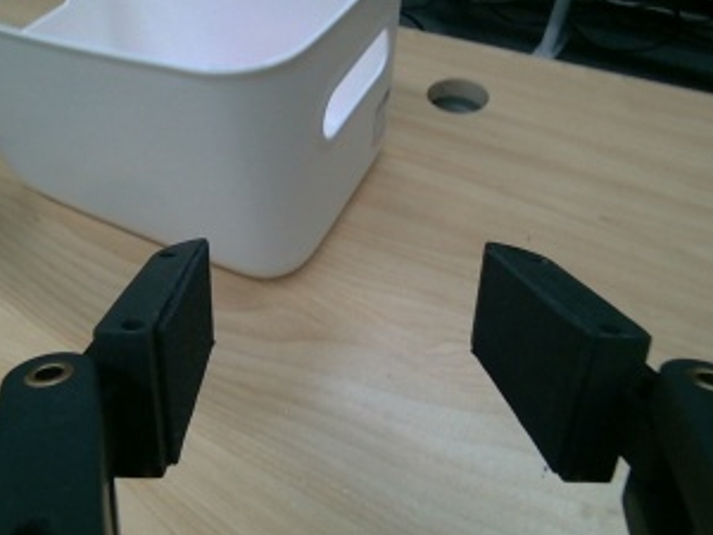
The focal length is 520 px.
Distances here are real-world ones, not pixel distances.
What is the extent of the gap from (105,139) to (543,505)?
0.271 m

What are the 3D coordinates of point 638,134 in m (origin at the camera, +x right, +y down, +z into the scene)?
(0.207, -0.099, 0.404)

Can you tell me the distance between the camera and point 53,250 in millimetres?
325

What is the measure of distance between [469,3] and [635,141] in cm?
163.6

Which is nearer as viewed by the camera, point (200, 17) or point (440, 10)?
point (200, 17)

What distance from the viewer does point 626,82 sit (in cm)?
44.6

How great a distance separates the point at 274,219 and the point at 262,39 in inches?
7.45

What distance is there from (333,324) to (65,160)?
184 mm

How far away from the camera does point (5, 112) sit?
0.895 ft

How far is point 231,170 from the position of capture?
23.0cm

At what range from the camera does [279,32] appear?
0.368 m

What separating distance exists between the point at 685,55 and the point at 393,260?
179.6cm

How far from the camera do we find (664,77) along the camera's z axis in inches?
63.47

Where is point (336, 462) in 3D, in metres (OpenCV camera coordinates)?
(-0.010, 0.093, 0.248)

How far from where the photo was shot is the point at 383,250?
32.9 centimetres

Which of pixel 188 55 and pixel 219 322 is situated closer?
pixel 219 322

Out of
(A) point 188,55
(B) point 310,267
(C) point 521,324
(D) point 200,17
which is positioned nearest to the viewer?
(C) point 521,324

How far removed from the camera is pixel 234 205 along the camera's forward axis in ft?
0.822

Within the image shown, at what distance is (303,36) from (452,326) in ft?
0.742

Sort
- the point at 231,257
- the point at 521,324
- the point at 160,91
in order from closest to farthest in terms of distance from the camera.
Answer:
1. the point at 521,324
2. the point at 160,91
3. the point at 231,257

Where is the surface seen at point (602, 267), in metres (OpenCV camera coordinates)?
(0.146, 0.000, 0.325)

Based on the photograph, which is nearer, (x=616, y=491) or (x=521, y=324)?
(x=521, y=324)

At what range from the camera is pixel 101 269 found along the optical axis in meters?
0.316
